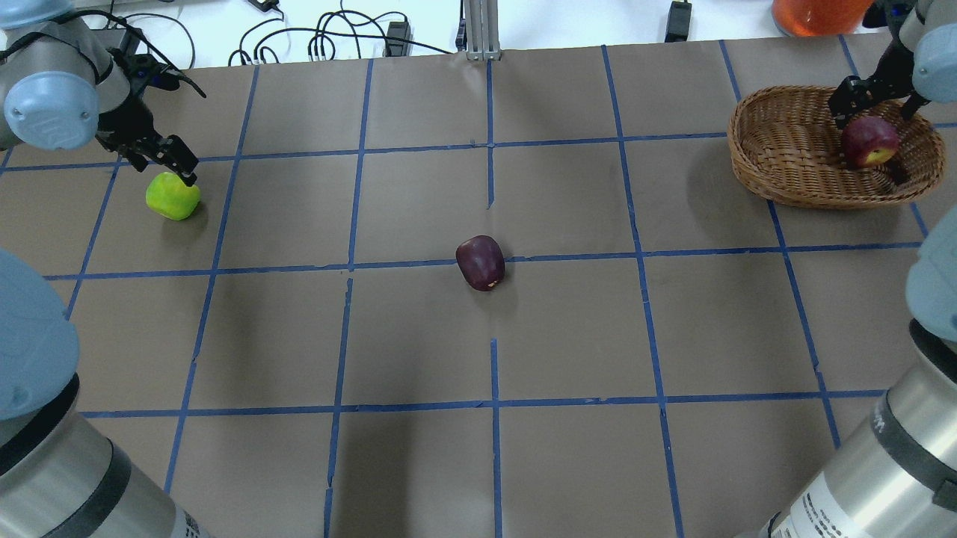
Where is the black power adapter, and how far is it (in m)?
(677, 26), 1.152 m
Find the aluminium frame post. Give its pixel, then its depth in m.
(481, 16), 0.972 m
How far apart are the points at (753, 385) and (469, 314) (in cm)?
43.9
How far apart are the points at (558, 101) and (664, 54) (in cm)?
24.3
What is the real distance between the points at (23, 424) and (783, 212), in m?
1.00
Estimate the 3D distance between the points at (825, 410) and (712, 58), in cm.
68.4
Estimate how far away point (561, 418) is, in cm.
77.2
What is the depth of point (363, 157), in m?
0.99
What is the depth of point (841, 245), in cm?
86.1
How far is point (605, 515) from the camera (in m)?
0.72
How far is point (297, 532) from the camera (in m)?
0.73
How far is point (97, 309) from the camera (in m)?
0.89
